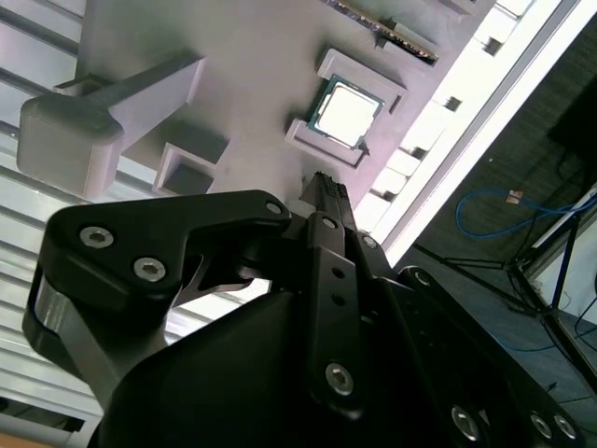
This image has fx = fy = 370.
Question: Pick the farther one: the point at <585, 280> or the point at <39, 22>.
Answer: The point at <585, 280>

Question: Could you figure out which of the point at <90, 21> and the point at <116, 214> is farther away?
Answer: The point at <90, 21>

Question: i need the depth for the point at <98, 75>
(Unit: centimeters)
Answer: About 24.5 cm

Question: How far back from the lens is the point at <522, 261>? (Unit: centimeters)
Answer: About 120.8 cm

